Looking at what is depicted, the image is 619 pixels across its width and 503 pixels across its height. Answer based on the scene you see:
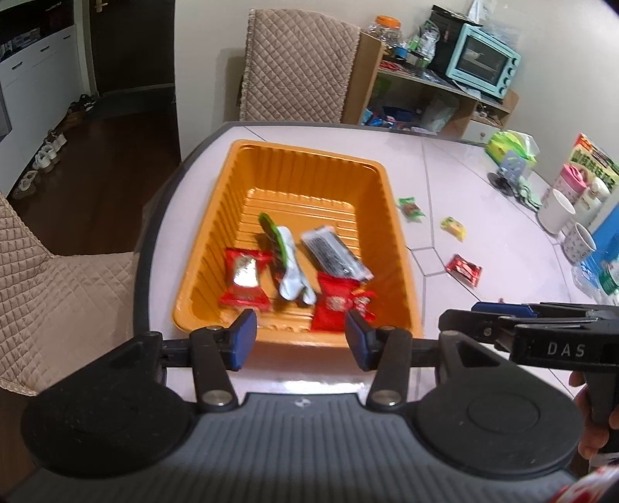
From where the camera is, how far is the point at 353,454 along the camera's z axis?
4.3cm

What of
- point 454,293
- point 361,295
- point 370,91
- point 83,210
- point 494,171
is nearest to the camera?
point 361,295

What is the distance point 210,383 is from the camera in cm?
6.5

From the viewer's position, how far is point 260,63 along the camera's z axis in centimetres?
92.8

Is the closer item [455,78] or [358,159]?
[358,159]

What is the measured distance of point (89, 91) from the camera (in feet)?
6.494

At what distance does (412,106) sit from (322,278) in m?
1.490

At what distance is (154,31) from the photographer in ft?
5.840

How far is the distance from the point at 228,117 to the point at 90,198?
0.910 metres

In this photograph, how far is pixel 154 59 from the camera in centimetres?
199.8

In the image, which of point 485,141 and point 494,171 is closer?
point 494,171

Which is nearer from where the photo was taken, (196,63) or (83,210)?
(196,63)

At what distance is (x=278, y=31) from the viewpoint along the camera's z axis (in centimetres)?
85.1

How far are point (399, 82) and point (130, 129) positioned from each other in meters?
1.871

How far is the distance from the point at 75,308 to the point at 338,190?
670mm

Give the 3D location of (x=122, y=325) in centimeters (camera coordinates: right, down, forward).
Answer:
(-40.8, 18.4, 54.6)

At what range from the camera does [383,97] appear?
1353mm

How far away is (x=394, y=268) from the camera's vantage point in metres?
0.293

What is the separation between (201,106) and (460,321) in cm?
143.0

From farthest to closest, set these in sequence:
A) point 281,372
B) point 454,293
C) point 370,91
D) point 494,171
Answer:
point 370,91
point 494,171
point 454,293
point 281,372

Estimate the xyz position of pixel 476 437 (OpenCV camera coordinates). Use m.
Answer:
(0.035, 0.039, 0.040)

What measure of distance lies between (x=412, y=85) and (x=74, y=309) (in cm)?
176.6

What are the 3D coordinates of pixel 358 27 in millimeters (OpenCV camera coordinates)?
(221, -853, 883)
